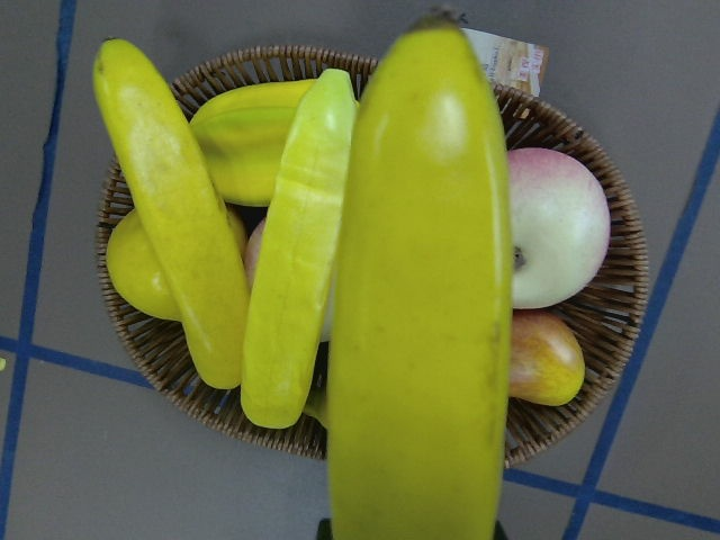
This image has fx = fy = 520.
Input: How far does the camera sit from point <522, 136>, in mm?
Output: ~301 millimeters
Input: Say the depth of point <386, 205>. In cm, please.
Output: ~11.0 centimeters
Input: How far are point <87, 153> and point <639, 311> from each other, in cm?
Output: ~38.1 centimeters
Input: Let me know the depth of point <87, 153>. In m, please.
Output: ~0.374 meters
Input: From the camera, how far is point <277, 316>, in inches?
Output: ~9.7 inches
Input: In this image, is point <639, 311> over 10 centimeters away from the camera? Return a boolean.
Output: True
